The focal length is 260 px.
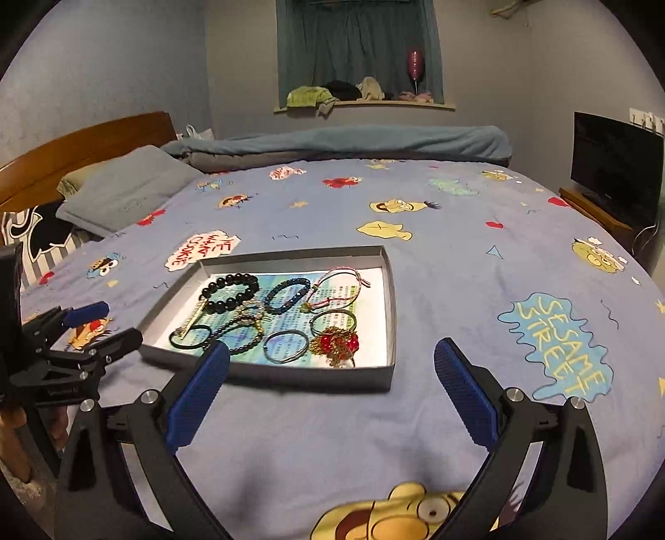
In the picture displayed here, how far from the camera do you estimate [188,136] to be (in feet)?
5.486

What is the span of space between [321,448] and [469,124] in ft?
8.316

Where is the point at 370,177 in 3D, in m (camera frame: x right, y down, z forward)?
(0.134, -0.307, 0.789)

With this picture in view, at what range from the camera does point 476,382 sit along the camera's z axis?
0.071 m

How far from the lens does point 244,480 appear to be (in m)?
0.134

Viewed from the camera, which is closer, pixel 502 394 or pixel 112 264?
pixel 502 394

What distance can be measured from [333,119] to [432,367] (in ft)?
7.560

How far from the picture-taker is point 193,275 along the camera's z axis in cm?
36.9

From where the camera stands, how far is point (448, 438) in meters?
0.144

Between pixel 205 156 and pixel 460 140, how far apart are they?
127.2 centimetres

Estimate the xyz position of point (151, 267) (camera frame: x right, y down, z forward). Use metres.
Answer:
(-0.366, -0.009, 0.436)

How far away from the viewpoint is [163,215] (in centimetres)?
69.6

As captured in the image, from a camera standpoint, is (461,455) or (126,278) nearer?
(461,455)

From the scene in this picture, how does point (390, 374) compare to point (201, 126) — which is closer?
point (390, 374)

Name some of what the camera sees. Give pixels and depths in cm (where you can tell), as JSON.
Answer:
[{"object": "shallow grey box", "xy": [387, 316]}, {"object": "pink cord bracelet", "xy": [338, 286]}, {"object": "TV", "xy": [614, 161]}, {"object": "grey pillow", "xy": [124, 187], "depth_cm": 75.3}, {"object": "black bead bracelet", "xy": [231, 292]}, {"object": "blue cartoon-print sheet", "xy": [457, 249], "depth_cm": 37.4}]

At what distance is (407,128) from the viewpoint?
3.420ft

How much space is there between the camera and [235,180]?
3.101 ft

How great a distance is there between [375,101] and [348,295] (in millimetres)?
2219
